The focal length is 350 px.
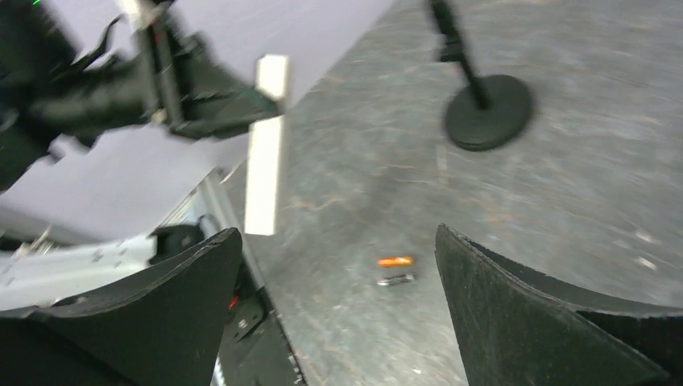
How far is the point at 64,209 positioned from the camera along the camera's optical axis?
68.8 centimetres

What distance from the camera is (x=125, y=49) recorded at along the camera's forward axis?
587 mm

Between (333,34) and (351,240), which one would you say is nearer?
(351,240)

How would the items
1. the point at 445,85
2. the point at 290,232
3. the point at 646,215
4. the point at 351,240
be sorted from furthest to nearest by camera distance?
1. the point at 290,232
2. the point at 445,85
3. the point at 351,240
4. the point at 646,215

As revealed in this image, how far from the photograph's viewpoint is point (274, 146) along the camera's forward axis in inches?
11.68

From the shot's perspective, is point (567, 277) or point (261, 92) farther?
point (567, 277)

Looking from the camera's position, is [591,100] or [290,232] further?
[290,232]

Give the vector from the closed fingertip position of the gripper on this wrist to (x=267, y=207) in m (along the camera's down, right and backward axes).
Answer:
(-0.005, -0.060, -0.149)

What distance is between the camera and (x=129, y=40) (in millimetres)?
582

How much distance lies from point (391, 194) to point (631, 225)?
0.857 ft

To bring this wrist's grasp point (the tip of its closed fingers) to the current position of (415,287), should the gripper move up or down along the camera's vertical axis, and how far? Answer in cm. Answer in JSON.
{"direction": "down", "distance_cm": 9.3}

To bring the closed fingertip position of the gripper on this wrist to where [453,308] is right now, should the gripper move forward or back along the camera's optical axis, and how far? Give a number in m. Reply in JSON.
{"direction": "back", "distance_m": 0.023}

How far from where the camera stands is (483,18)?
54.6 centimetres

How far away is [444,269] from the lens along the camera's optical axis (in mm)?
138

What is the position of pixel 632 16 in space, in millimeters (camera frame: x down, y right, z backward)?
(-212, 350, -413)

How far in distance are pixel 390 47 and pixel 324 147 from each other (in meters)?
0.228

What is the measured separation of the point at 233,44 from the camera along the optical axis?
2.163 feet

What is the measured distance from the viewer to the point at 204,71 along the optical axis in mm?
286

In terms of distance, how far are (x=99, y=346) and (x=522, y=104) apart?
469 mm

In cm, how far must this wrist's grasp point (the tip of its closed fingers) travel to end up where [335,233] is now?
36.5

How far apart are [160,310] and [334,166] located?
50.1 centimetres

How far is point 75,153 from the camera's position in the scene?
64.0 centimetres

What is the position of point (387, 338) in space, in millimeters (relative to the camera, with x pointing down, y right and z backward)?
(166, 55, -399)

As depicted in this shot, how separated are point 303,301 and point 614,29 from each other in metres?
0.525

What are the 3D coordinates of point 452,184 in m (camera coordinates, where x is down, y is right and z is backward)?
(-0.011, 0.143, -0.443)

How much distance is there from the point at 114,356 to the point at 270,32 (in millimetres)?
707

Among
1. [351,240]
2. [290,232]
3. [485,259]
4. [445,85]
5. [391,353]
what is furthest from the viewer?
[290,232]
